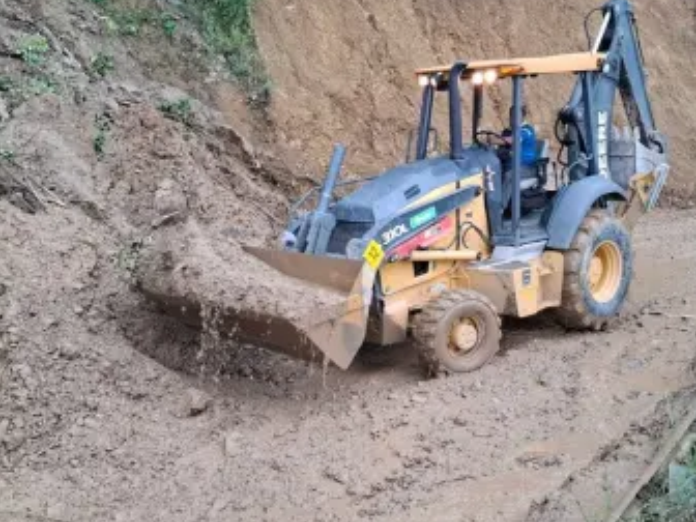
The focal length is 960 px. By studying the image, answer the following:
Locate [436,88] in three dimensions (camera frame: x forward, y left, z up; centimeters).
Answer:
(754, -69, 135)

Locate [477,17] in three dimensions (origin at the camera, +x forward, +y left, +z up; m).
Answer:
(13.50, -1.82, 3.41)

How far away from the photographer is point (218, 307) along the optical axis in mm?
6319

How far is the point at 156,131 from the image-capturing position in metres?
9.16

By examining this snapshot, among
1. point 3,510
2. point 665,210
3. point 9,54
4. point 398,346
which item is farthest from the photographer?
point 665,210

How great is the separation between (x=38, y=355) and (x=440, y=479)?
2.78 meters

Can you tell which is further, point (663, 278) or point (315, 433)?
point (663, 278)

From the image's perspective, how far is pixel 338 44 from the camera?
38.9 feet

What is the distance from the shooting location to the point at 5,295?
665cm

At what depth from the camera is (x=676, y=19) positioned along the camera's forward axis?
1462 cm

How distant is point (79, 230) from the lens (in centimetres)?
769

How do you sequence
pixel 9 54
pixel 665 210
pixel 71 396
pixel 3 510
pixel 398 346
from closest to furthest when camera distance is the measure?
pixel 3 510
pixel 71 396
pixel 398 346
pixel 9 54
pixel 665 210

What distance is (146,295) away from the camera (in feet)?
22.4

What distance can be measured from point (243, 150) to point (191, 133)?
0.64 meters

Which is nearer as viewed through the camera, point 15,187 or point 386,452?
point 386,452

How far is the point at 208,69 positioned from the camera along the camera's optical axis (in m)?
10.5

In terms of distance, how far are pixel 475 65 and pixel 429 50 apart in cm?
582

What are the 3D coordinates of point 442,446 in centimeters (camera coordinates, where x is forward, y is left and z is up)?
(588, -58, -115)

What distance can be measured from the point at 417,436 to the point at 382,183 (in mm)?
2014

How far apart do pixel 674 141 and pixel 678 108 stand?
2.09 feet

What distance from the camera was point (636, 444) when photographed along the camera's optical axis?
5553 mm

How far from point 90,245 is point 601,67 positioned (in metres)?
4.42

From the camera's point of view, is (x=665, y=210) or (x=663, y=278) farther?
(x=665, y=210)
